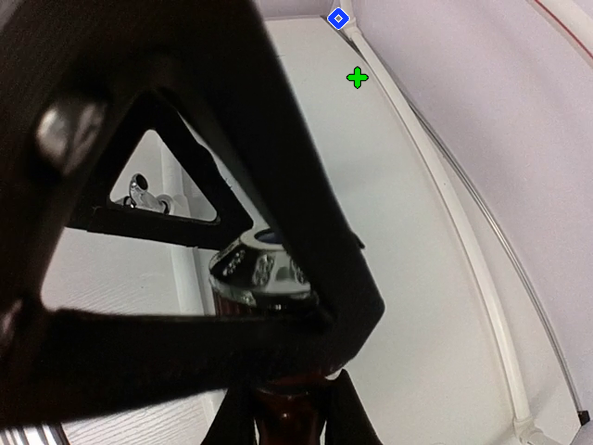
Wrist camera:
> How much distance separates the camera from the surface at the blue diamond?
I'd say 65.8 centimetres.
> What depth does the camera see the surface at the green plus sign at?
That's 58.8 centimetres.
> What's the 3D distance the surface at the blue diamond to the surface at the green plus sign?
21.6 centimetres
